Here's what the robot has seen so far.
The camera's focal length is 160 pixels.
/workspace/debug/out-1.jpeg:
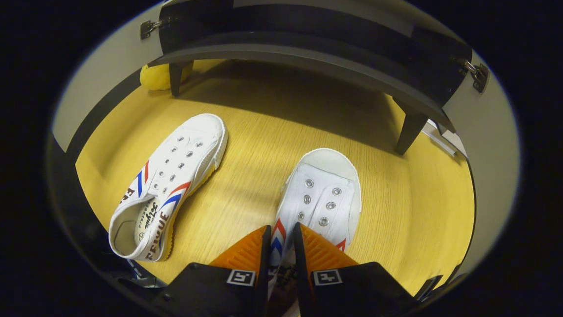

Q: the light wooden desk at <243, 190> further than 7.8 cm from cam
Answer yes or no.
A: Yes
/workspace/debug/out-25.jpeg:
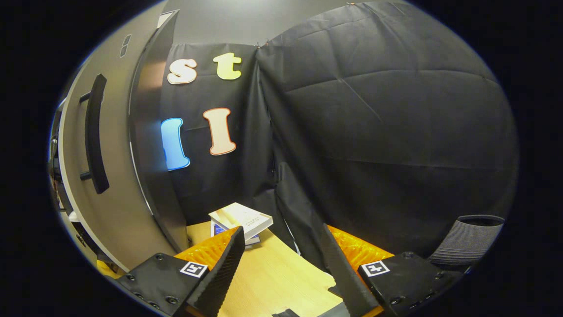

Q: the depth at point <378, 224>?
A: Around 50.9 cm.
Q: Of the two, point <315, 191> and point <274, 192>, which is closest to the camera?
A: point <315, 191>
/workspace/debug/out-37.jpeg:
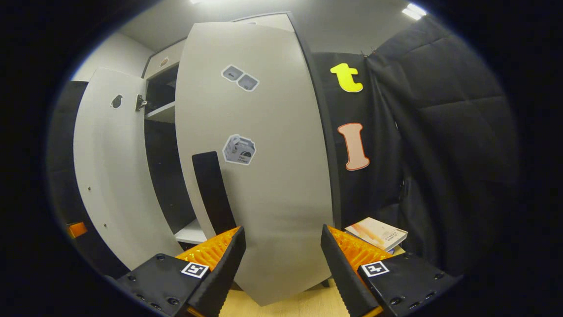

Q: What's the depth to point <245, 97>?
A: Roughly 26.0 cm.
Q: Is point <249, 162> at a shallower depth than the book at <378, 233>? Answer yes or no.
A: Yes
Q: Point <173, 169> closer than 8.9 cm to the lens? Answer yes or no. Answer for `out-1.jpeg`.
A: No
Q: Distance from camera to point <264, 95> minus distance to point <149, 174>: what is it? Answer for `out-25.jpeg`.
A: Point <264, 95> is 61.9 cm farther back.
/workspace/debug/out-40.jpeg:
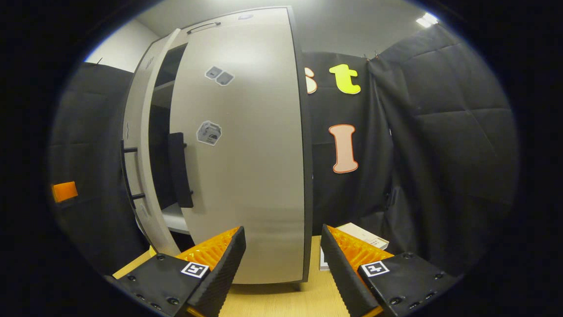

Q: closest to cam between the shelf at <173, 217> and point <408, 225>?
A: That would be the shelf at <173, 217>.
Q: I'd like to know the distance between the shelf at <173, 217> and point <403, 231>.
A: approx 108.6 cm
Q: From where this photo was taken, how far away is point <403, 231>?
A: The camera is 59.1 cm from point <403, 231>.
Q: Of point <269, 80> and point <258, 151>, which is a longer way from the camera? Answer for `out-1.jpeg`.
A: Point <269, 80>, by depth.
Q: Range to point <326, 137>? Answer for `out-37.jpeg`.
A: The camera is 27.8 cm from point <326, 137>.
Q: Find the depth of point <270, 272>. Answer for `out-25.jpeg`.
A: 39.7 cm or so.
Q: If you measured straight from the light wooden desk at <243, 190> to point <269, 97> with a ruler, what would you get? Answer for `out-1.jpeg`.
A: Close to 18.5 cm.
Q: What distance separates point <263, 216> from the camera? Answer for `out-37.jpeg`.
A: 28.0 cm from the camera.
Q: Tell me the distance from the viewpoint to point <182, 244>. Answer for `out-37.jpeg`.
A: About 36.5 cm.
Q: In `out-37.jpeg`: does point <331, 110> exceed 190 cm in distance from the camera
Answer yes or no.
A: No
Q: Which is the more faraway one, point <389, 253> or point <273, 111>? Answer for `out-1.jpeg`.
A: I'd go with point <273, 111>.
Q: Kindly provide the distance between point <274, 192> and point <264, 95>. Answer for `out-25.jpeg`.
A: Looks like 68.3 cm.
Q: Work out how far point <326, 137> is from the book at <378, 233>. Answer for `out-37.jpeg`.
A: roughly 57.3 cm
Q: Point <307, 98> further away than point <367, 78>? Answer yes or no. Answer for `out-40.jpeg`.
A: No
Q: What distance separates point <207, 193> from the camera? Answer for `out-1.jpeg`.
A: Close to 15.9 cm.
